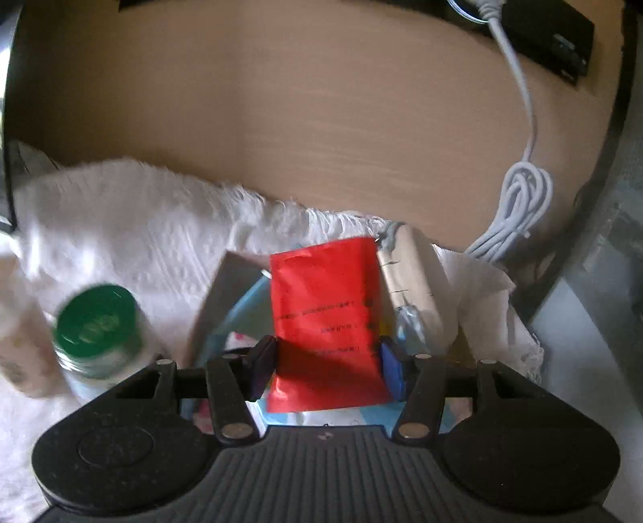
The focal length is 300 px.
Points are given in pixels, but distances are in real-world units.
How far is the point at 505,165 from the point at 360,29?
0.179 m

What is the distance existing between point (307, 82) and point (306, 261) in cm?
17.4

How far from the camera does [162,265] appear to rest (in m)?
0.246

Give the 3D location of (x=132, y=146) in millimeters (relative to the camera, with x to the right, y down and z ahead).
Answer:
(-201, -130, 246)

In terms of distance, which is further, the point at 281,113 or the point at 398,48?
the point at 281,113

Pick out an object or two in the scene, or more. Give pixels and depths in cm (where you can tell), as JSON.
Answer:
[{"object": "coiled white power cable", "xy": [518, 201]}, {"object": "tan wood-grain panel", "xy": [321, 120], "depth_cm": 23.6}]

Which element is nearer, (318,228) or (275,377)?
(275,377)

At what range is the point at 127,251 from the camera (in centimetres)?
23.7

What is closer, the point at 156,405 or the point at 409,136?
the point at 156,405

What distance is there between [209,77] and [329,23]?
0.115 meters

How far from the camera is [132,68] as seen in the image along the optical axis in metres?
0.201

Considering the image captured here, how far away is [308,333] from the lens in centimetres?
12.2

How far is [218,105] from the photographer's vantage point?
0.754 ft

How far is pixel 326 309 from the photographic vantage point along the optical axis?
0.406 feet

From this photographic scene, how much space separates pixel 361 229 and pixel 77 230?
0.290m

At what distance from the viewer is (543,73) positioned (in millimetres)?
175

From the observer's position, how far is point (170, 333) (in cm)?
22.4

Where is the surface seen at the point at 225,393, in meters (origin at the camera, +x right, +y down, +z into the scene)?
(-0.025, 0.031, 0.069)
